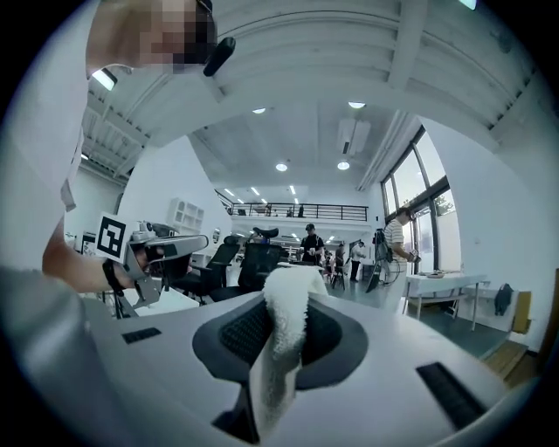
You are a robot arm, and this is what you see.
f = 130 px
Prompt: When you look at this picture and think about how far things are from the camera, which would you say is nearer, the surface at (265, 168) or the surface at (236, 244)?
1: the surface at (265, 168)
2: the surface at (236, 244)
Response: 2: the surface at (236, 244)

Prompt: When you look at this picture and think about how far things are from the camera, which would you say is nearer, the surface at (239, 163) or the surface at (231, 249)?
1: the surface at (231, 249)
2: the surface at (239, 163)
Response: 1: the surface at (231, 249)

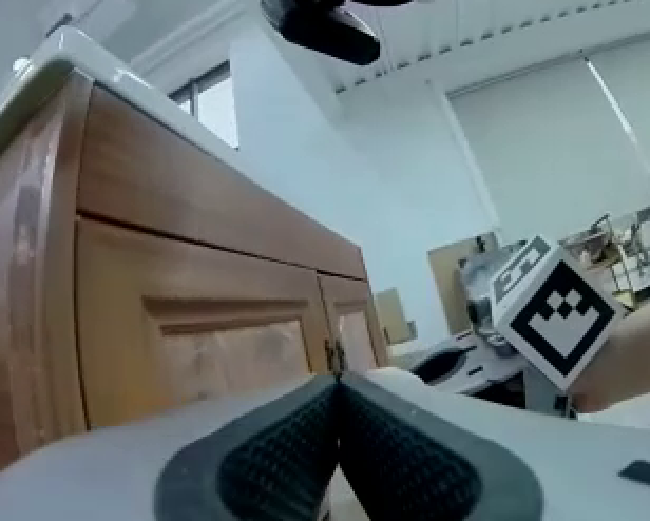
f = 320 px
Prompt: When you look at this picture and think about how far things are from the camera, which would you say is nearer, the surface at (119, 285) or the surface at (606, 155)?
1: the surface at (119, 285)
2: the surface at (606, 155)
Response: 1: the surface at (119, 285)

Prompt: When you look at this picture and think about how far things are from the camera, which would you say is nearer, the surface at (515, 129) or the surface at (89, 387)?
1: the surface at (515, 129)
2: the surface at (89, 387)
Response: 2: the surface at (89, 387)

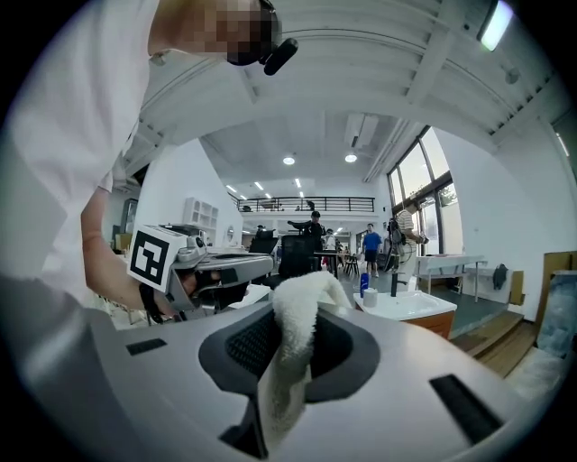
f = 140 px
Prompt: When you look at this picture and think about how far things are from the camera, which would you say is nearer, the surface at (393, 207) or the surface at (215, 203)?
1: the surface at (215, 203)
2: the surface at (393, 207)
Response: 1: the surface at (215, 203)

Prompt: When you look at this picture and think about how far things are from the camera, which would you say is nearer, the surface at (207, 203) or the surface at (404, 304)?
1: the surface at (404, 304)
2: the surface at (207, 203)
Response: 1: the surface at (404, 304)

